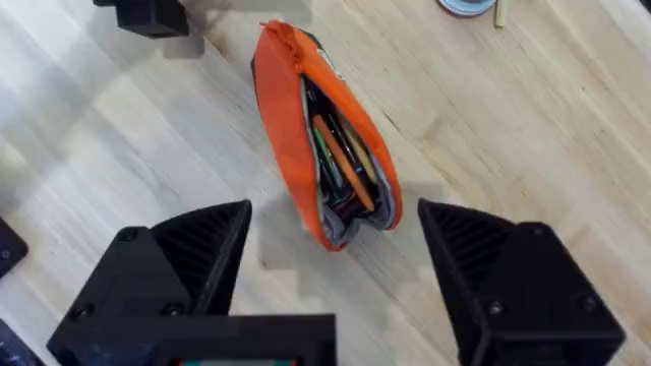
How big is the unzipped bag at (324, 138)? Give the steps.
Actual span ≈ 21.3 cm
Opposite edges: (277, 21), (360, 224)
Span in pixels = √((360 − 277)² + (224 − 21)²) = 219 px
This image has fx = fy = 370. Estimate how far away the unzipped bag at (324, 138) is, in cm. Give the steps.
Distance = focal length × actual span / span in pixels = 370 × 21.3 / 219 = 36.0 cm
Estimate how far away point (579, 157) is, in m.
0.429
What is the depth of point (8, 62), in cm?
39.3
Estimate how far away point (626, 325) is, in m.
0.431
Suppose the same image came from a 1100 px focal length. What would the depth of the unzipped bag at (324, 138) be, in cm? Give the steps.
Distance = focal length × actual span / span in pixels = 1100 × 21.3 / 219 = 107.0 cm
